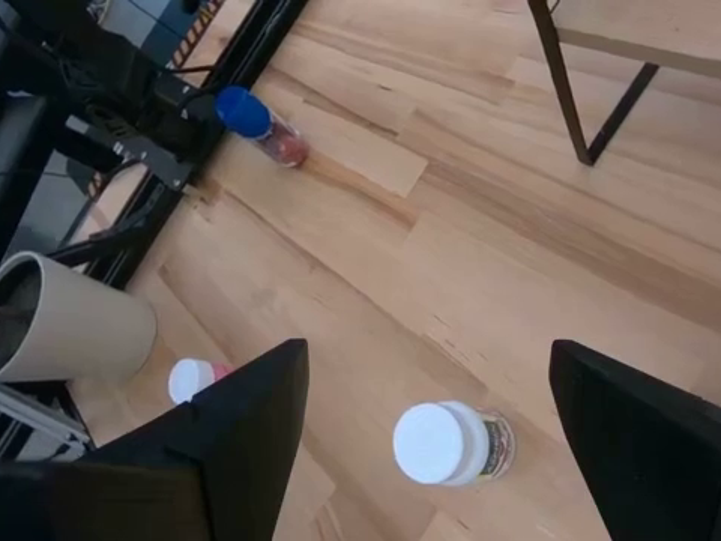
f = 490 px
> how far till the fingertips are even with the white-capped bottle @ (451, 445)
12 centimeters
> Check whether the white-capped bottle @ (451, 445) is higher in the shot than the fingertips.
no
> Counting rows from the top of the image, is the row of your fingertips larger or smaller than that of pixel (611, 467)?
smaller
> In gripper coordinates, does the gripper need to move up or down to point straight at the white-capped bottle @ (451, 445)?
down
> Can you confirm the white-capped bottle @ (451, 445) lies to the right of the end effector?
yes
